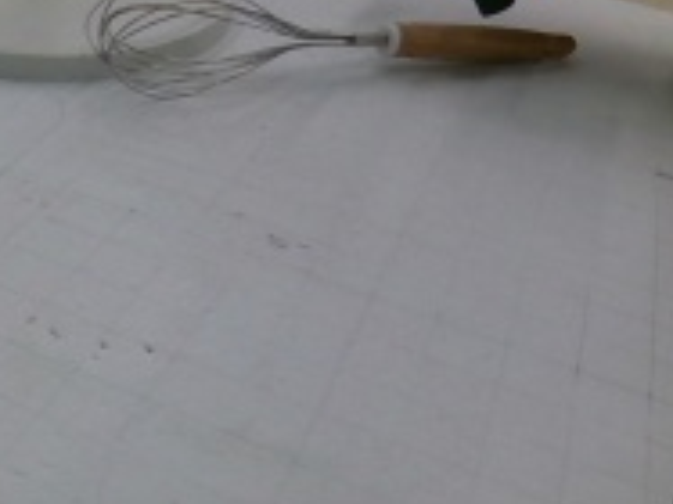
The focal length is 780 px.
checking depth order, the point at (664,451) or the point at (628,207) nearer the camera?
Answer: the point at (664,451)
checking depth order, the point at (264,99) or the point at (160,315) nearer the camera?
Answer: the point at (160,315)
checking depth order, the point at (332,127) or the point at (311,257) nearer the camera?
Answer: the point at (311,257)
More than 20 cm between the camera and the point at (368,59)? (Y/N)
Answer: Y
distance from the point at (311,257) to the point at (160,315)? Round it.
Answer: 7 cm
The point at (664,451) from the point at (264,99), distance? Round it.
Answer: 23 cm
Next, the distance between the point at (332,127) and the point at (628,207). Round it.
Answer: 14 cm
